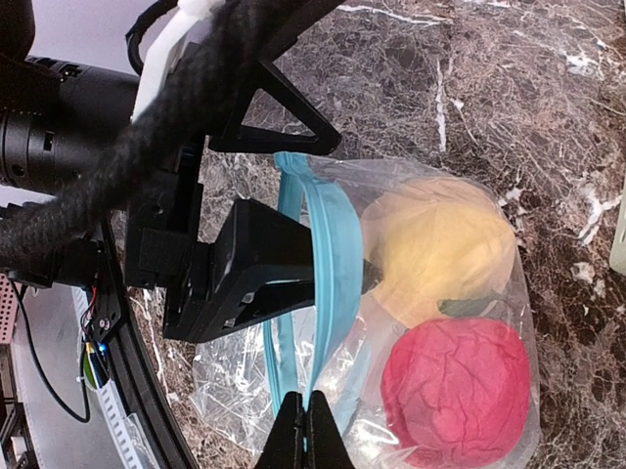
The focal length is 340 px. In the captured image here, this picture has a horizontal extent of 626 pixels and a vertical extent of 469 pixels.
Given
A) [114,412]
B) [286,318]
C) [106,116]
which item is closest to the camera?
[106,116]

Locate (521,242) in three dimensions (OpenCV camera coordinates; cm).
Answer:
(13.2, 0.5, 17.4)

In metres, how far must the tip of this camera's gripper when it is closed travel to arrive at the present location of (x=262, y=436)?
0.164

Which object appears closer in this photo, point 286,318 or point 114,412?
point 286,318

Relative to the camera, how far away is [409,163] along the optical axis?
0.221m

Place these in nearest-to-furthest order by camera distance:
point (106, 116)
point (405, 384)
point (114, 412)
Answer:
point (106, 116), point (405, 384), point (114, 412)

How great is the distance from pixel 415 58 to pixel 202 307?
0.252 metres

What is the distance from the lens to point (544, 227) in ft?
0.553

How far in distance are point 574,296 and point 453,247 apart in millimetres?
108

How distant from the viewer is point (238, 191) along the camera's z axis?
0.961 feet

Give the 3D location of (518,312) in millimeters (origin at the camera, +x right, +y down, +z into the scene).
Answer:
(119, 42, 156)

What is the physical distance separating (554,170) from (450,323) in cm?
13.6

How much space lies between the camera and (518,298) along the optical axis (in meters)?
0.159

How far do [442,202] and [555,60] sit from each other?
18.3 centimetres

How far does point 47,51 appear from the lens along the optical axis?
0.316m

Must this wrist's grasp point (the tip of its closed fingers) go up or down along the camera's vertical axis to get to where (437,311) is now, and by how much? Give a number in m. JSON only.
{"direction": "up", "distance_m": 0.021}

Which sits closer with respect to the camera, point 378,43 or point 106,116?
point 106,116

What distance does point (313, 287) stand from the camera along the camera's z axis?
0.135 m

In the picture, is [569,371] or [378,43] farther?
[378,43]

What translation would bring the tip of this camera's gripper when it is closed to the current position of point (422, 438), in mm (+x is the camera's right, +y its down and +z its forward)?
(47, 30, 19)

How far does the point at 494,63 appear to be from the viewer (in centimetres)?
20.5

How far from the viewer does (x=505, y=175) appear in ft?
0.616

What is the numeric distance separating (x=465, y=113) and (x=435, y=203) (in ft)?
0.394

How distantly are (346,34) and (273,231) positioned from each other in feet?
0.897

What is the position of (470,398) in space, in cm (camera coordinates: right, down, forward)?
(6.6, 6.4, 11.0)

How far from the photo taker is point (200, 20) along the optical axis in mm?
75

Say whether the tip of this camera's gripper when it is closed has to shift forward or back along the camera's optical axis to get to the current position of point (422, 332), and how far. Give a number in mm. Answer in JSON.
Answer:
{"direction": "forward", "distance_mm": 33}
